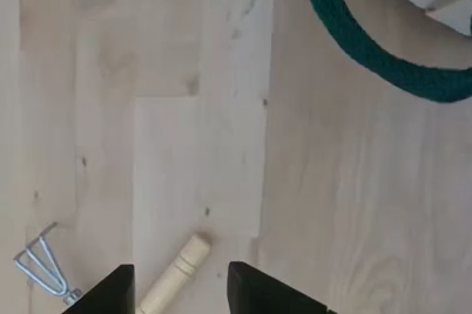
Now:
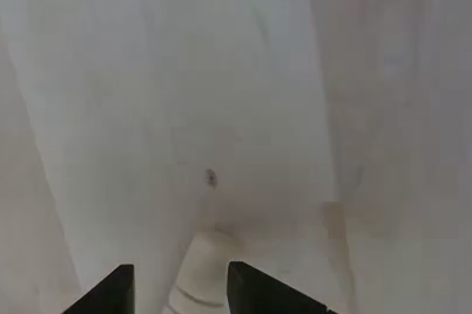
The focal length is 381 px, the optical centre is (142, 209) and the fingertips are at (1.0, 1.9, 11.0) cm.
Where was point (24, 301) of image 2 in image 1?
[105, 250]
